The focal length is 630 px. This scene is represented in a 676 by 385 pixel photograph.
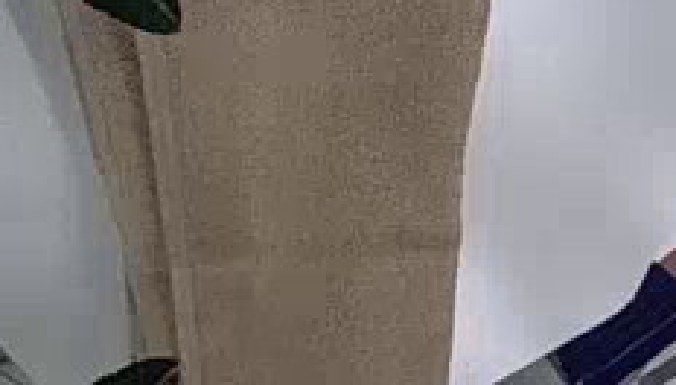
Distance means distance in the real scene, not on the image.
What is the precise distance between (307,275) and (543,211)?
0.818 ft

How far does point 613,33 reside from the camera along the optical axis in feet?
1.35

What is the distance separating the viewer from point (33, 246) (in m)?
0.33

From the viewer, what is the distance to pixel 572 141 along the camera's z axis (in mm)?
481

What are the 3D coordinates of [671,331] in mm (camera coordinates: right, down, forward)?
(1220, 509, 2156)

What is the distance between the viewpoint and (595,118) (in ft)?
1.55

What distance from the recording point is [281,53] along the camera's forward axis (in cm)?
29.8

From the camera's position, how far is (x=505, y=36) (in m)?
0.37

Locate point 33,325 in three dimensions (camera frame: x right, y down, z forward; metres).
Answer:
(-0.159, 0.070, 0.359)

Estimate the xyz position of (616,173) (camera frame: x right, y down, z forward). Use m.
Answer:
(0.255, -0.018, 0.549)

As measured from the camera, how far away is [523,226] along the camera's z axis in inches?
21.11

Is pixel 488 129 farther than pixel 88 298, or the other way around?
pixel 488 129

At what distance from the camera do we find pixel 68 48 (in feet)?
0.88

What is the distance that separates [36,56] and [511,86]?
26.9 centimetres

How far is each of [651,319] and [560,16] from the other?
6.644ft

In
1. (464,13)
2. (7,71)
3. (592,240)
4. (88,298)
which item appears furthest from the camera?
(592,240)

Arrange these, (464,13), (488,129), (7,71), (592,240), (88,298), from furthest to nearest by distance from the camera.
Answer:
(592,240), (488,129), (88,298), (464,13), (7,71)

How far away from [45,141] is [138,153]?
0.122 ft

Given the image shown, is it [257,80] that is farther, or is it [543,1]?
[543,1]

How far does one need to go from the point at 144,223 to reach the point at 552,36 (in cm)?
26.5

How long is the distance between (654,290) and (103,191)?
2.22m

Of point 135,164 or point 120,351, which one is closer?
point 135,164

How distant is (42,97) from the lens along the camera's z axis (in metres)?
0.28
